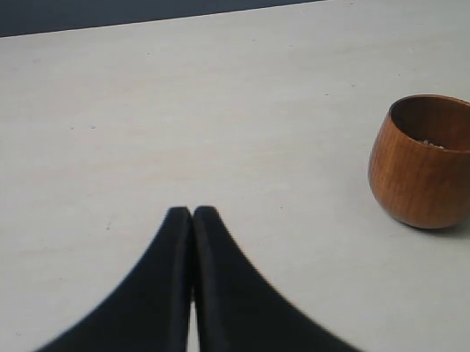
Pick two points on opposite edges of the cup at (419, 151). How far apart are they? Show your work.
Physical span ≈ 9.3 cm
Opposite edges: (419, 94), (419, 228)
Apparent span = 228 − 94 = 134 px
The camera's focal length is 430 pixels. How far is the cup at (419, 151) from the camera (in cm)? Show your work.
Distance from the camera = focal length × physical span ÷ apparent span = 430 × 9.3 ÷ 134 = 29.8 cm
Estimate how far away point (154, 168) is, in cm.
38.7
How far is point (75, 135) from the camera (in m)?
0.434
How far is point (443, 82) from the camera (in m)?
0.473
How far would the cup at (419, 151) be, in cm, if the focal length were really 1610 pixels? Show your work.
Distance from the camera = focal length × physical span ÷ apparent span = 1610 × 9.3 ÷ 134 = 111.7 cm
